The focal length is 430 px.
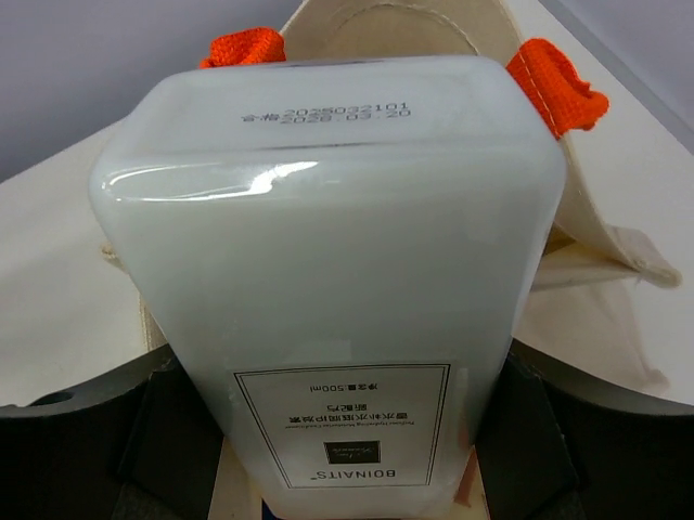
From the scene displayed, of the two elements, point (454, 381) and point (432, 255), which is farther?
point (454, 381)

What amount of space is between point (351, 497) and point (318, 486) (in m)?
0.014

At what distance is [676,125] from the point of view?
0.388m

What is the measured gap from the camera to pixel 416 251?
67mm

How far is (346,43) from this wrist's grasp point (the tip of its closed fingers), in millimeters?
117

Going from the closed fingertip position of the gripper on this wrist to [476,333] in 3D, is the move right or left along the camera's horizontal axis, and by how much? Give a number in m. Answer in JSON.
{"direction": "right", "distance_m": 0.026}

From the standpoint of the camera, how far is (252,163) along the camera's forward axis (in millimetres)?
62

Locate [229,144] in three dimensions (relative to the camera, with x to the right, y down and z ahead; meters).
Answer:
(-0.019, -0.018, 0.065)

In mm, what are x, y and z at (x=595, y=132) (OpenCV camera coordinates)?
(228, -123, 392)

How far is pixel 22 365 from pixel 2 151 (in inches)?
10.50

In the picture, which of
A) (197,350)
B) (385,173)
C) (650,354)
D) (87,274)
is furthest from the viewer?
(87,274)

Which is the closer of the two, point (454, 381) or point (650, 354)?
point (454, 381)

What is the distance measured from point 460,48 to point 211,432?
17.1 centimetres

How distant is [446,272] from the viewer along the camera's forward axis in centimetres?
7.0

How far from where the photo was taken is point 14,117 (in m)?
0.472

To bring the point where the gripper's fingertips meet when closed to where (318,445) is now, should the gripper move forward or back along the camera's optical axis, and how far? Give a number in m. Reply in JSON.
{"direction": "back", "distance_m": 0.039}

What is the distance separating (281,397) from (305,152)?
57mm

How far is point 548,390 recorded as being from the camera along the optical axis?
8.1 cm

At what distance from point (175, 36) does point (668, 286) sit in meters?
0.552

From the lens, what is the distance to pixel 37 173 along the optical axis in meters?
0.478

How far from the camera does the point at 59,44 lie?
0.431 metres

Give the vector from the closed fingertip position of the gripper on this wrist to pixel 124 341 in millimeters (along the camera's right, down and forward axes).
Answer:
(-212, 53, 247)

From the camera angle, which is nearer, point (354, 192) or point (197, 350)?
point (354, 192)

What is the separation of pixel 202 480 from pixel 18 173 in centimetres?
58.2

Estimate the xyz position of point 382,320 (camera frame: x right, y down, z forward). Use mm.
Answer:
(6, 10, 77)

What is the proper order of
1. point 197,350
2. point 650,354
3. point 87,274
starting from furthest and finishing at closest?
point 87,274 → point 650,354 → point 197,350

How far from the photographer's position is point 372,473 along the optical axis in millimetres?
123
